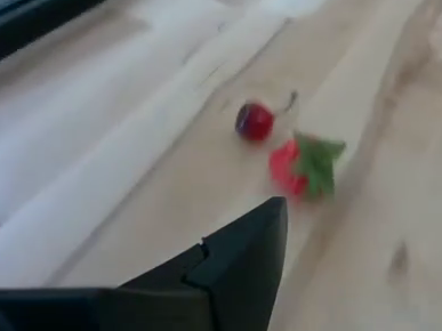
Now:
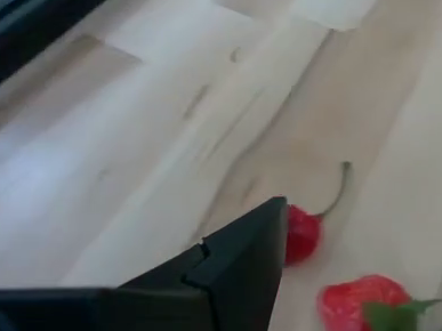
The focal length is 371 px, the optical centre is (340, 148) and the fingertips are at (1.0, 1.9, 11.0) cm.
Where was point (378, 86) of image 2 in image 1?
[320, 51]
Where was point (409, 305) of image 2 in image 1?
[326, 145]
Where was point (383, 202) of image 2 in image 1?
[317, 113]
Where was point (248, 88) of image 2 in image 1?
[228, 48]
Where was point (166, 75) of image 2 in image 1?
[169, 37]
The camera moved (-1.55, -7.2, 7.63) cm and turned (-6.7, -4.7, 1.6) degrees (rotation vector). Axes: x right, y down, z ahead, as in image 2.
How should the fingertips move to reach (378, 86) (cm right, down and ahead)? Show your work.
Match in image 1: (320, 51)
Lens distortion: small
With the camera's turn undone = (320, 51) rotated by (6.7, 4.7, -1.6) degrees = (347, 3)
Disparity in y = 3 - 86 = -83 px
Pixels from centre = 3 - 148 = -145 px
Depth = (focal length * move down - pixels from centre * move ahead) / disparity = (371 * (-7.2) - (-145) * 7.63) / (-83) = (-2671.2 - (-1106.35)) / (-83) = -1564.85 / (-83) = 18.9 cm
Right of the camera = (x - centre x) * depth / focal length = (378 - 340) * 18.9 / 371 = 1.9 cm
Down from the camera = (y - centre y) * depth / focal length = (86 - 148) * 18.9 / 371 = -3.2 cm
From the fingertips = (right, down, depth) - fingertips = (1.9, -3.2, 18.9) - (1.0, 1.9, 11.0) = (0.9, -5.1, 7.9) cm
Would the fingertips close on that exact spot? no
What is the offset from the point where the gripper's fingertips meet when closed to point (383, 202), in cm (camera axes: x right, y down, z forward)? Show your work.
Match in image 1: (317, 113)
Lens distortion: small
With the camera's turn undone = (317, 113) rotated by (6.7, 4.7, -1.6) degrees = (346, 69)
Disparity in y = 69 - 202 = -133 px
Pixels from centre = 69 - 148 = -79 px
Depth = (focal length * move down - pixels from centre * move ahead) / disparity = (371 * (-7.2) - (-79) * 7.63) / (-133) = (-2671.2 - (-602.77)) / (-133) = -2068.43 / (-133) = 15.6 cm
Right of the camera = (x - centre x) * depth / focal length = (383 - 340) * 15.6 / 371 = 1.8 cm
Down from the camera = (y - centre y) * depth / focal length = (202 - 148) * 15.6 / 371 = 2.3 cm
From the fingertips = (right, down, depth) - fingertips = (1.8, 2.3, 15.6) - (1.0, 1.9, 11.0) = (0.8, 0.4, 4.6) cm
Would the fingertips close on that exact spot? no
